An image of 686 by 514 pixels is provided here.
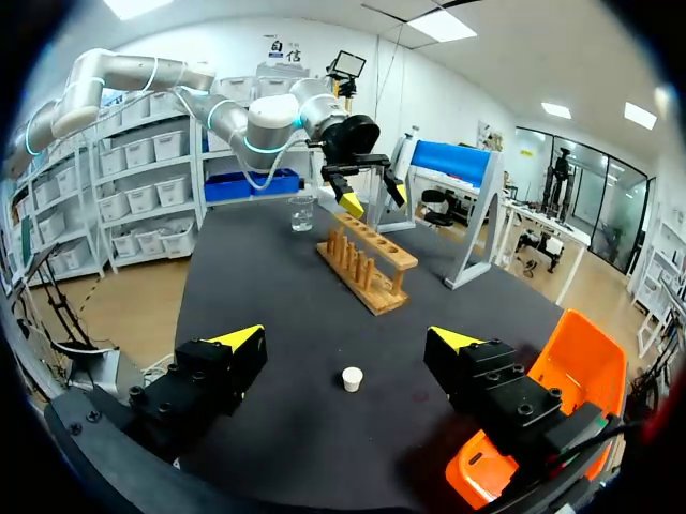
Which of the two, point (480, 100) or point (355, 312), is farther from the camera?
point (480, 100)

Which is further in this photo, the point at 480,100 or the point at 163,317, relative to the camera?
the point at 480,100

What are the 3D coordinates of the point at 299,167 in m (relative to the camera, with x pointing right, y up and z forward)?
(-0.547, 0.939, 2.414)

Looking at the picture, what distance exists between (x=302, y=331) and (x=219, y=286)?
19.3 centimetres

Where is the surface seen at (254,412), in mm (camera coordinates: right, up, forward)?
(-100, -174, 180)

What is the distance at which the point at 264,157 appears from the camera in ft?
1.44

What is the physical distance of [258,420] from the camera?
6.81 inches

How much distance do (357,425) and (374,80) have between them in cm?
316.9

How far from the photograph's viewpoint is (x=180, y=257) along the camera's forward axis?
1.76 m

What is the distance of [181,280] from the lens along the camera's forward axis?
148.0cm

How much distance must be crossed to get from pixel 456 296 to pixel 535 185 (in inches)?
232.64

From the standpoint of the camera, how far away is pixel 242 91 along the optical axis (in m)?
1.36

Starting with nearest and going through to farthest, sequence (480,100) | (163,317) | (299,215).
(299,215)
(163,317)
(480,100)

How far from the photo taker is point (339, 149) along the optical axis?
0.36m

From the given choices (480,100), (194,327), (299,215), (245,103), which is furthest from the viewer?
(480,100)

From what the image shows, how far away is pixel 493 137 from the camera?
363.3 cm

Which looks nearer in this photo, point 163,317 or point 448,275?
point 448,275

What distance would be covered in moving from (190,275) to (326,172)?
34.2 cm

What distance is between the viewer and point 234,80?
126.8 cm

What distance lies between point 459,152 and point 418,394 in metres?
0.44

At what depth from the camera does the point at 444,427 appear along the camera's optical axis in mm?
169

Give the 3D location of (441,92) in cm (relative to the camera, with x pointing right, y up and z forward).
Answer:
(149.4, 252.7, 275.1)

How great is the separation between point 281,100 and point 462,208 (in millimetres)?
3473
